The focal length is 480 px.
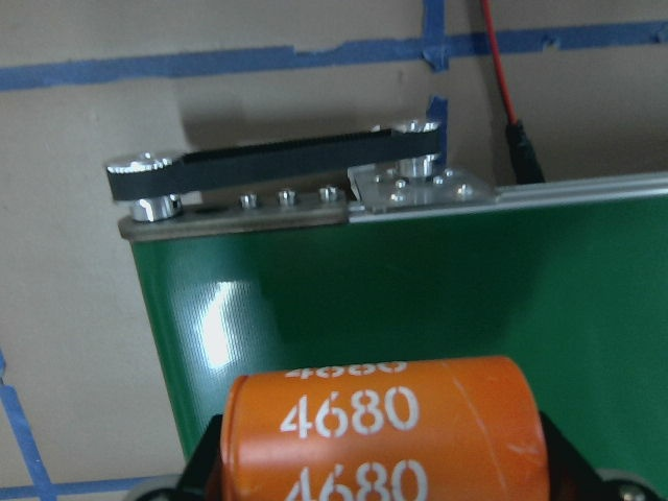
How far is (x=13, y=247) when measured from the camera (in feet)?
0.789

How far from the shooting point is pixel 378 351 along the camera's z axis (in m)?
0.187

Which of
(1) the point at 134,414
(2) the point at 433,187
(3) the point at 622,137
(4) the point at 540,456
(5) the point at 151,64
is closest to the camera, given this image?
(4) the point at 540,456

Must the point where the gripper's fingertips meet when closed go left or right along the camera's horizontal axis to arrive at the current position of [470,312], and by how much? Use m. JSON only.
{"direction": "right", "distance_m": 0.038}

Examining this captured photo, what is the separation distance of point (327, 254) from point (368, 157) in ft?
0.136

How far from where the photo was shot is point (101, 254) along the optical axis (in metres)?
0.244

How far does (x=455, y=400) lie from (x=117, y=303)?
195 millimetres

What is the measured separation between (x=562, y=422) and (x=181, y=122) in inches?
8.40

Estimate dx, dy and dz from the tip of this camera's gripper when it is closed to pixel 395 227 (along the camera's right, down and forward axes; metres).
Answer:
(0.008, -0.066, 0.010)

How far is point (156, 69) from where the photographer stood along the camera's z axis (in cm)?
21.4

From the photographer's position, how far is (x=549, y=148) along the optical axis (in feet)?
0.771

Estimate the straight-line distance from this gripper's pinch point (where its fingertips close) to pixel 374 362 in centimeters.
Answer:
3.2

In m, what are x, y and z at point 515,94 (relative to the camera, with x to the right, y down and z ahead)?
(0.083, -0.074, 0.225)

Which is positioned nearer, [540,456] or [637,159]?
[540,456]

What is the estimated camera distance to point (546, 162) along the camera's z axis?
0.237 meters

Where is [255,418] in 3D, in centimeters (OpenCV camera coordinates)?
(-2.1, 4.3, 12.4)

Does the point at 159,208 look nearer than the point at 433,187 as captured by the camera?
Yes

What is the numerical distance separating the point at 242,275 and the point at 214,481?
0.239 feet

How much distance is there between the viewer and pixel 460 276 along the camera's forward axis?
0.177m

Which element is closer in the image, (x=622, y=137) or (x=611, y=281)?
(x=611, y=281)

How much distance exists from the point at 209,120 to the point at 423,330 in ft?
0.441

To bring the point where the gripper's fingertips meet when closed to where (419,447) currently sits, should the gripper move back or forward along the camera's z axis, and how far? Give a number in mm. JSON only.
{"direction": "back", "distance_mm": 43}

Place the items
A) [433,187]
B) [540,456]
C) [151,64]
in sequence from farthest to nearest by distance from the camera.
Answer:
[151,64] → [433,187] → [540,456]

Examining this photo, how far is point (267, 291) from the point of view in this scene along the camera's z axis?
17.6 centimetres

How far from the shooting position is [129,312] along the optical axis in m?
0.256

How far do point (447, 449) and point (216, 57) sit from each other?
183 mm

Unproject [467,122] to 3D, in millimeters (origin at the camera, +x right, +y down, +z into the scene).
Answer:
(62, -61, 229)
